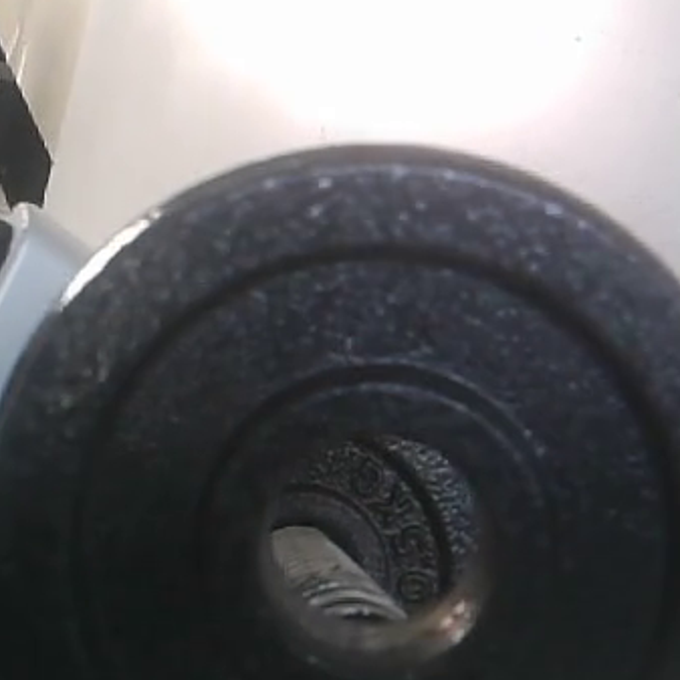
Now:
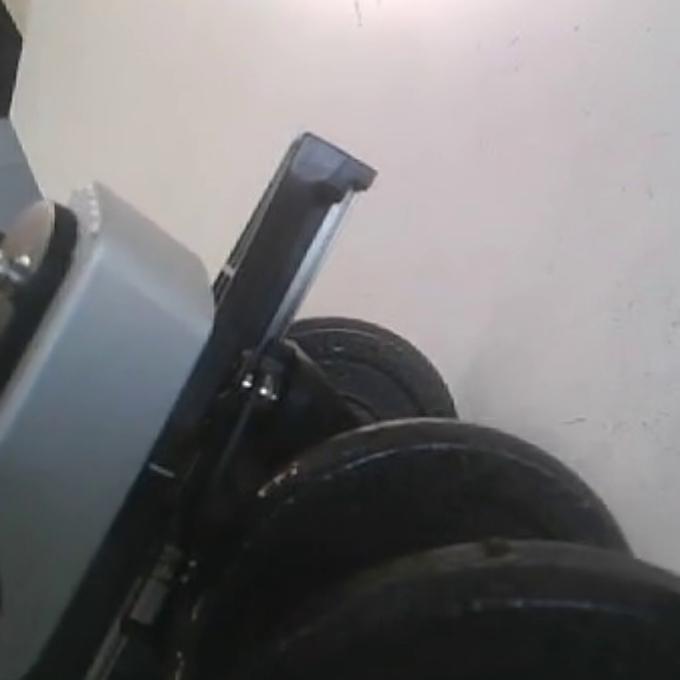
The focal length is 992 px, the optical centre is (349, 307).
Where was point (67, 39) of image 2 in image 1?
[89, 161]
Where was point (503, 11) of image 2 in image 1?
[434, 142]
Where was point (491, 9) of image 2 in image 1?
[424, 140]
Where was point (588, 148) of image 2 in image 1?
hidden
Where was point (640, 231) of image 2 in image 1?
hidden
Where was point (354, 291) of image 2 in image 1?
hidden
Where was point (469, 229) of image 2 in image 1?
hidden
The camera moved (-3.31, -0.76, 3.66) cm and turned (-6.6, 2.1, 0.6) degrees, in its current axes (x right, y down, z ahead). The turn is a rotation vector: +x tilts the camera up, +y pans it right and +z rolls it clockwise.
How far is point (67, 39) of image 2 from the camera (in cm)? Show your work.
Same point in image 1: (89, 161)
Lens distortion: small
Corrected for the turn = (89, 161) rotated by (6.6, -2.1, -0.6) degrees = (41, 43)
Shift in x = 41 − 67 = -26 px
Pixels from centre = 41 − 349 = -308 px
Depth = (focal length × move right − pixels from centre × move ahead) ÷ shift = (992 × (-3.31) − (-308) × 3.66) ÷ (-26) = (-3283.52 − (-1127.28)) ÷ (-26) = -2156.24 ÷ (-26) = 82.9 cm
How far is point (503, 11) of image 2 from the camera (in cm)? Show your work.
Same point in image 1: (434, 142)
Lens distortion: small
Corrected for the turn = (434, 142) rotated by (6.6, -2.1, -0.6) degrees = (397, 22)
Shift in x = 397 − 503 = -106 px
Pixels from centre = 397 − 349 = 48 px
Depth = (focal length × move right − pixels from centre × move ahead) ÷ shift = (992 × (-3.31) − 48 × 3.66) ÷ (-106) = (-3283.52 − 175.68) ÷ (-106) = -3459.2 ÷ (-106) = 32.6 cm
